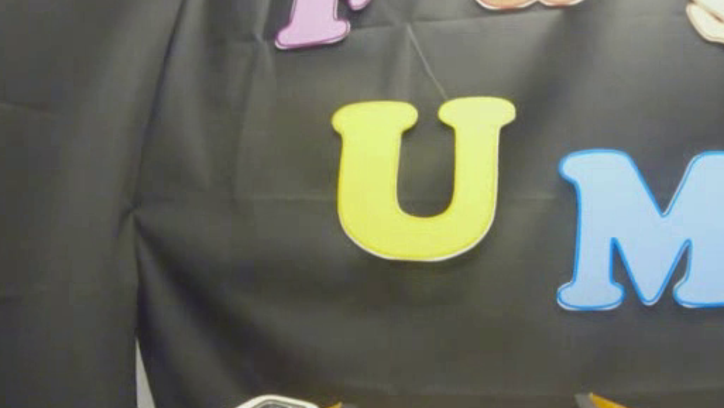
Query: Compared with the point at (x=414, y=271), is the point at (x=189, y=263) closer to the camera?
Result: nope
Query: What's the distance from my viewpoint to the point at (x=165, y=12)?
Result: 43.9 in
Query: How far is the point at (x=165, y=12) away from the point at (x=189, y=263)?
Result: 31.7 in
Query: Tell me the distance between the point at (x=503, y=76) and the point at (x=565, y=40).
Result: 6.4 in
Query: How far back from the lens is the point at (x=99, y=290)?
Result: 34.1 in
